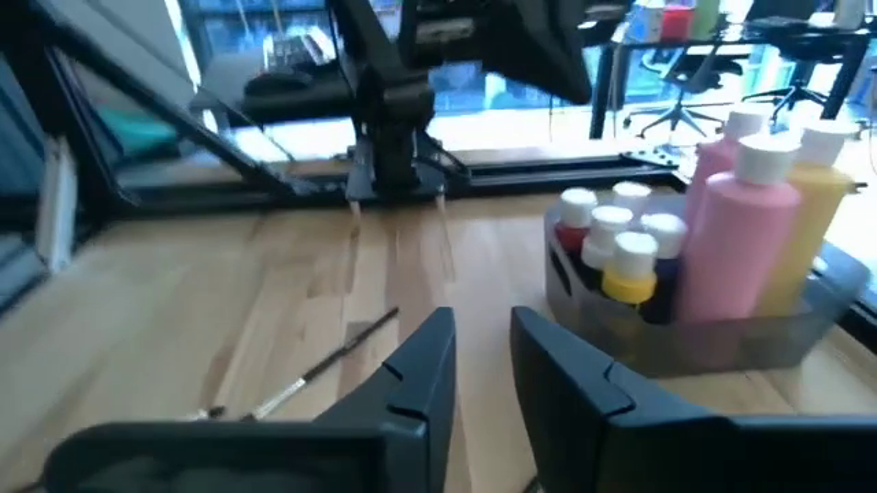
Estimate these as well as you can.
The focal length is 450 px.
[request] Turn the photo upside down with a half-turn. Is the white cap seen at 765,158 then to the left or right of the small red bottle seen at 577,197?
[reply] Left.
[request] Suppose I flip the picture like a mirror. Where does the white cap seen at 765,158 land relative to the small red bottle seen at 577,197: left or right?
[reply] Left.
